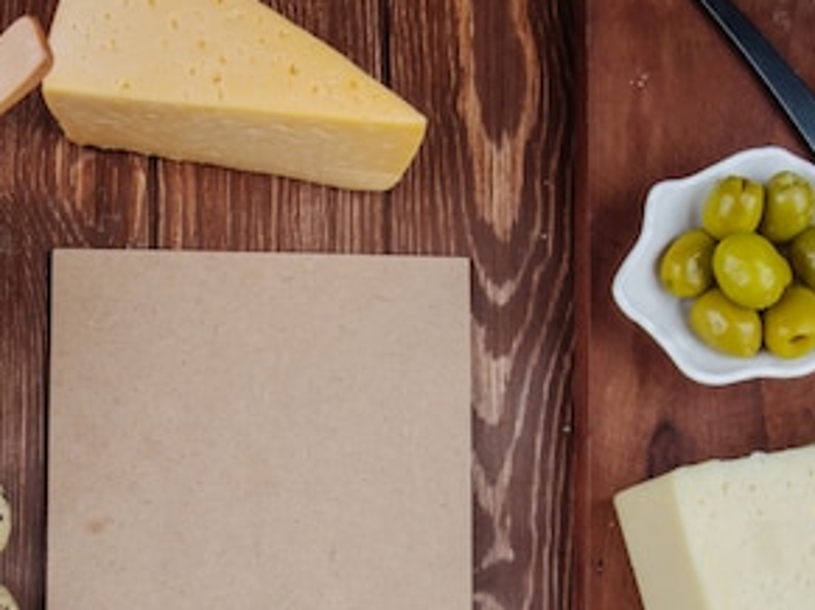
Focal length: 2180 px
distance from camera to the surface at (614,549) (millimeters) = 799
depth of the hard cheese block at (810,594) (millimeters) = 767
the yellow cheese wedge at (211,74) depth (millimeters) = 772
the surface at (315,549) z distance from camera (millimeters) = 802
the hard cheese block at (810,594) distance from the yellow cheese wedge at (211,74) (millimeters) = 281
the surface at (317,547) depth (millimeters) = 802
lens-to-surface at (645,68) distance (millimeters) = 802
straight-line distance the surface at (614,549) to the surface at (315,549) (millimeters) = 110
